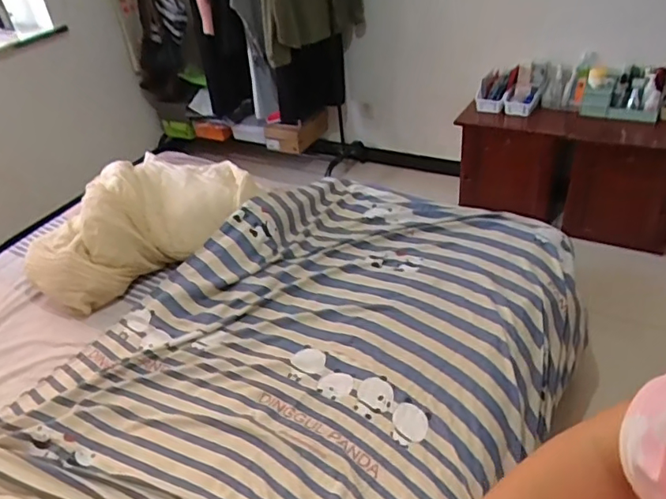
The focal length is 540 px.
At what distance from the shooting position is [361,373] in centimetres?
127.9

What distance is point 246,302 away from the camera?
150.5cm

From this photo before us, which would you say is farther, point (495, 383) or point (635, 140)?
point (635, 140)

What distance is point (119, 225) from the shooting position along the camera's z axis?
1590 millimetres

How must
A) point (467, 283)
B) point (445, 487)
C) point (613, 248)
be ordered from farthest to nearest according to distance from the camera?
point (613, 248) > point (467, 283) > point (445, 487)

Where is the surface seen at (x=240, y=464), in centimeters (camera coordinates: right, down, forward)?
(-19.4, 45.3, 113.1)

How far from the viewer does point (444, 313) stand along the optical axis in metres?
1.416

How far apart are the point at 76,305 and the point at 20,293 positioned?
10.85 inches

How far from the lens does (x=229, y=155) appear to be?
2.890 metres

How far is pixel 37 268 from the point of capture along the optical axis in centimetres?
154.0

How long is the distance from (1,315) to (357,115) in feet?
5.494

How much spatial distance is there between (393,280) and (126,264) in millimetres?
792

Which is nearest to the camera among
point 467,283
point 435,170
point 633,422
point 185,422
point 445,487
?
point 633,422

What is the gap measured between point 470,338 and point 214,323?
0.672m

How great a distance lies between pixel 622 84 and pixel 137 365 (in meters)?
1.791

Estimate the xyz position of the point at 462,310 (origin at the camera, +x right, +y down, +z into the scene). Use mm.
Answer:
(339, 160, 1410)

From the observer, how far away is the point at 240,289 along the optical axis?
1.548m

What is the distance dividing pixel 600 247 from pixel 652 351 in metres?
0.420

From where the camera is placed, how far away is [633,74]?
1853 mm

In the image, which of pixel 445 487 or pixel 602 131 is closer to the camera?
pixel 445 487

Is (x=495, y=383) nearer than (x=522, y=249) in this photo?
Yes

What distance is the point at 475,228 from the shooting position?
1.640 m

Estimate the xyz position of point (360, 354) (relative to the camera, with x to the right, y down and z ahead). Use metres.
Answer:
(0.068, 0.258, 1.324)
